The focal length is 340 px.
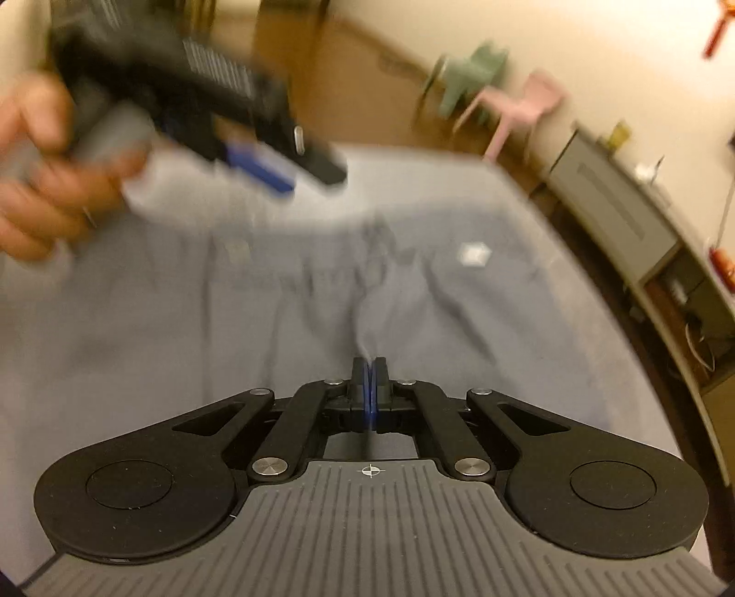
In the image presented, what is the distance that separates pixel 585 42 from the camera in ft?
3.883

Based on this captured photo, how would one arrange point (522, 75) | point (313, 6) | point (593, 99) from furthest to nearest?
point (313, 6) → point (522, 75) → point (593, 99)

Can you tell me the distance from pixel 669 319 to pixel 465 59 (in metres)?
2.060

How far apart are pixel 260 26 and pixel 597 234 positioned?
3.283 meters

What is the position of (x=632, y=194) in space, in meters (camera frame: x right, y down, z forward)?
(0.967, -0.375, 0.985)

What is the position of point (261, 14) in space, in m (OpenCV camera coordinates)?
(-1.267, -3.091, 2.677)

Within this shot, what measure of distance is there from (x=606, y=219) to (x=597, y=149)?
0.289 m

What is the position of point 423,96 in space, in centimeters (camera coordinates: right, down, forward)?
(32.0, -132.6, 201.5)

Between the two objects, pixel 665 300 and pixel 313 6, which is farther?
pixel 313 6

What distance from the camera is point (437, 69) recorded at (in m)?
1.876

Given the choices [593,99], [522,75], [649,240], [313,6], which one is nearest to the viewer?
[649,240]

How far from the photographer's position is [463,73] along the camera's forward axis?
1725 millimetres

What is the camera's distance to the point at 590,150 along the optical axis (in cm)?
110.7

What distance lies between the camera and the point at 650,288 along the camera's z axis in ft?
3.249

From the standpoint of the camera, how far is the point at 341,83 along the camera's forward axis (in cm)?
178.6

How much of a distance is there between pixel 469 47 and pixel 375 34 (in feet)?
4.512

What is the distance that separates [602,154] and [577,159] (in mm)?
128

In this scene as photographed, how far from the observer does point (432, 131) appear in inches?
66.41

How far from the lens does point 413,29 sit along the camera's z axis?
2267 mm

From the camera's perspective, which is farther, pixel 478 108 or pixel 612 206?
pixel 478 108

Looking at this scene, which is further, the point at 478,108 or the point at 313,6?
the point at 313,6

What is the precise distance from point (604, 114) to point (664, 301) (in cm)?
97.0

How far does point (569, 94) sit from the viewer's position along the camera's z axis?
1393mm
